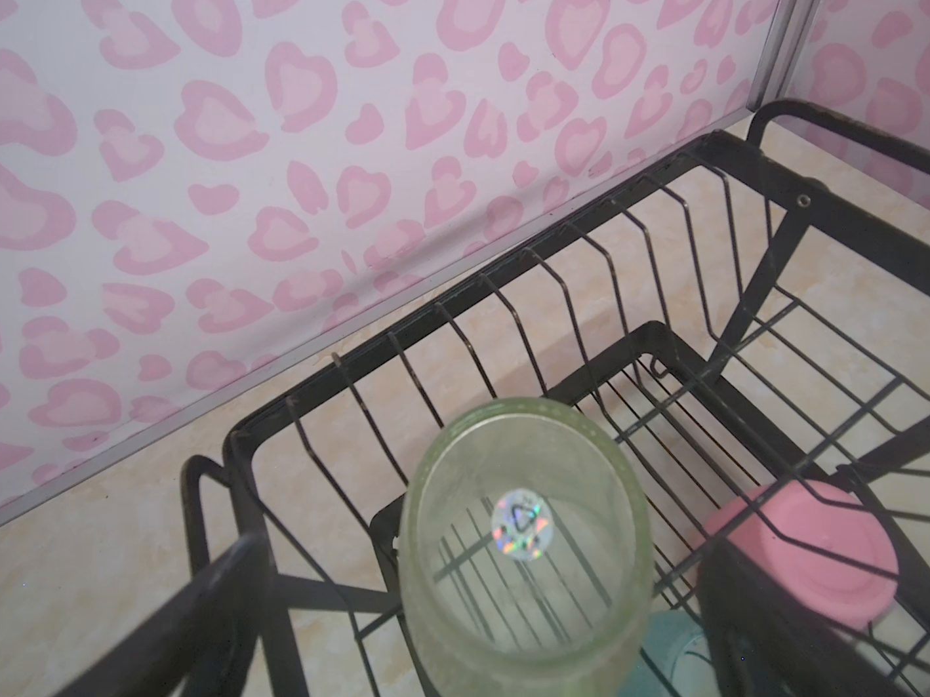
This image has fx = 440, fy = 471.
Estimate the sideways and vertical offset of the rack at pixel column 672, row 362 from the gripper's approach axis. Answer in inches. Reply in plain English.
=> To line the gripper up with the rack at pixel column 672, row 362 in its own frame, it should move 6.8 inches to the right and 4.8 inches down.
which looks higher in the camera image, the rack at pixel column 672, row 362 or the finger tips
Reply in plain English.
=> In the camera image, the rack at pixel column 672, row 362 appears higher than the finger tips.
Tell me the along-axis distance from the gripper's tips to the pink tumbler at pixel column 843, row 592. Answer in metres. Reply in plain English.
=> Measured along the approach axis, the fingertips are short of the pink tumbler at pixel column 843, row 592 by 0.066 metres.
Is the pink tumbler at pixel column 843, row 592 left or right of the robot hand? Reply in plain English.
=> The pink tumbler at pixel column 843, row 592 lies to the gripper's right.
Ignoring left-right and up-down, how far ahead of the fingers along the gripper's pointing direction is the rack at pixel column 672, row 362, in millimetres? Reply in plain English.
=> Along the tool axis, the rack at pixel column 672, row 362 sits beyond the tool tip by 257 millimetres.
